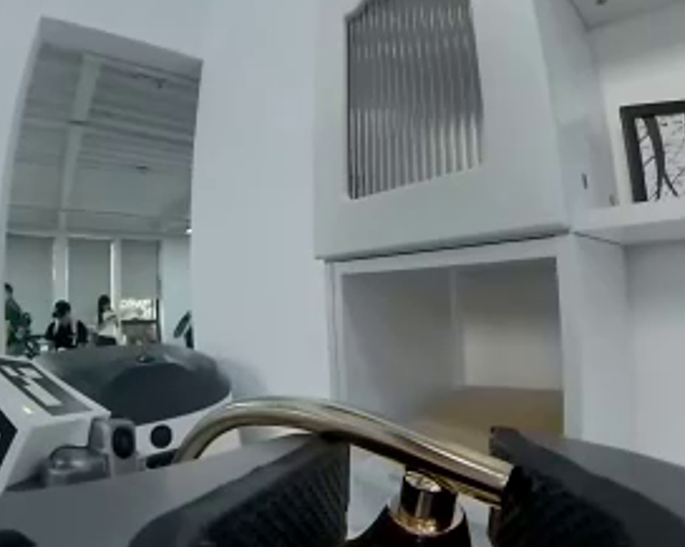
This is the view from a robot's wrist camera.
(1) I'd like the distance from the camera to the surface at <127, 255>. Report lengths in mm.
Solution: 5742 millimetres
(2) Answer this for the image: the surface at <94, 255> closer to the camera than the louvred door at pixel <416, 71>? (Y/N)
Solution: N
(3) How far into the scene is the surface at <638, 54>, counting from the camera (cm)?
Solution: 35 centimetres
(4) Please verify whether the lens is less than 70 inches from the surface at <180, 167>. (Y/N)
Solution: N
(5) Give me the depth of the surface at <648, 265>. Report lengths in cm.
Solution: 37 centimetres
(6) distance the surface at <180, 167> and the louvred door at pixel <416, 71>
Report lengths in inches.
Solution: 143 inches
